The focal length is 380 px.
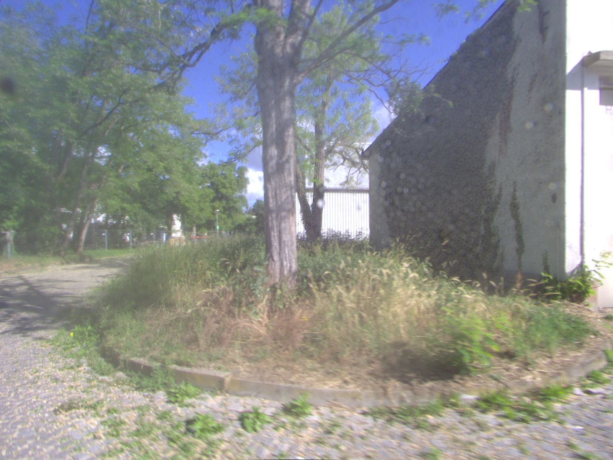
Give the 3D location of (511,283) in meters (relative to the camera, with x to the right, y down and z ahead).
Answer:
(3.81, 0.96, 7.16)

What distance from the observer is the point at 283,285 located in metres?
5.29

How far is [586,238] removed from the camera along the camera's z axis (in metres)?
6.23

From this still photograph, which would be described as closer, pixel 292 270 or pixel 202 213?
pixel 292 270

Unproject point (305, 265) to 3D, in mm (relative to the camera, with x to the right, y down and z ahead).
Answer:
(-9, 537, 5856)

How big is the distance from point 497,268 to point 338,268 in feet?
14.9

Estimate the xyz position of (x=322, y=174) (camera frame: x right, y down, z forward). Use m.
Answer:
(0.61, -2.08, 14.67)

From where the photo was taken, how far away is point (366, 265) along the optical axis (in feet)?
17.5

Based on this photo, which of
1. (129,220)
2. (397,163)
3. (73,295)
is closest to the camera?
(73,295)

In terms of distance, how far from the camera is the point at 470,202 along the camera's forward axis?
8547 millimetres

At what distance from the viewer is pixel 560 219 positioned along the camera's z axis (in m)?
6.34

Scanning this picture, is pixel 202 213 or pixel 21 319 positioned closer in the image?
pixel 21 319

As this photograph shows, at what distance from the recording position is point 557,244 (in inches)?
252

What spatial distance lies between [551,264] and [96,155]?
2334 cm

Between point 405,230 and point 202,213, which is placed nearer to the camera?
point 405,230

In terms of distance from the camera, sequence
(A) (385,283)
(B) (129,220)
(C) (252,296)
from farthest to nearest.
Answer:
(B) (129,220)
(C) (252,296)
(A) (385,283)

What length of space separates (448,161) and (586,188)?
127 inches

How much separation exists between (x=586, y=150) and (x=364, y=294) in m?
4.44

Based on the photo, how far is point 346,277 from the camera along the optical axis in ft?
17.6

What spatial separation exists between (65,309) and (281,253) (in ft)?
18.9

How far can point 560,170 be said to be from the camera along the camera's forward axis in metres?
6.36

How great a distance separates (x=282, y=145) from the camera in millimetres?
5189

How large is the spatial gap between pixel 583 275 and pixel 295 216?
478 centimetres
